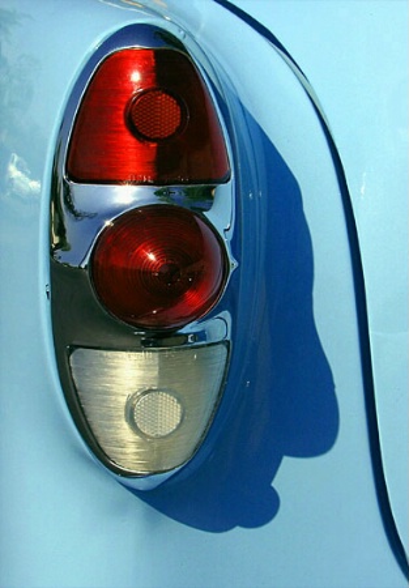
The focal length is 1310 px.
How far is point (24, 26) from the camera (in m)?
0.842
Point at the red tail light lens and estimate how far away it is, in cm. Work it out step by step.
Location: (147, 123)
Edge pixels: (76, 119), (220, 128)
Apparent span = √((220 − 76)² + (128 − 119)²) = 144 px
True span ≈ 8.9 cm
Distance from the camera = focal length × true span / apparent span = 1310 × 8.9 / 144 = 81.0 cm
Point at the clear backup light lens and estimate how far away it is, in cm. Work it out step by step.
Location: (149, 403)
Edge pixels: (82, 409), (218, 395)
Apparent span = √((218 − 82)² + (409 − 395)²) = 137 px
True span ≈ 8.7 cm
Distance from the camera = focal length × true span / apparent span = 1310 × 8.7 / 137 = 83.2 cm
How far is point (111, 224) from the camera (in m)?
0.800
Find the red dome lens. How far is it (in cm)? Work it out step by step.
Location: (158, 267)
Edge pixels: (92, 268), (226, 267)
Apparent span = √((226 − 92)² + (268 − 267)²) = 134 px
True span ≈ 8.2 cm
Distance from the camera = focal length × true span / apparent span = 1310 × 8.2 / 134 = 80.2 cm
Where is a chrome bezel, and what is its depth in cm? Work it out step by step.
Location: (109, 207)
Edge pixels: (105, 461), (148, 26)
Apparent span = √((148 − 105)² + (461 − 26)²) = 437 px
True span ≈ 27.2 cm
Distance from the camera = focal length × true span / apparent span = 1310 × 27.2 / 437 = 81.5 cm
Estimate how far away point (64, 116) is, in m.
0.825
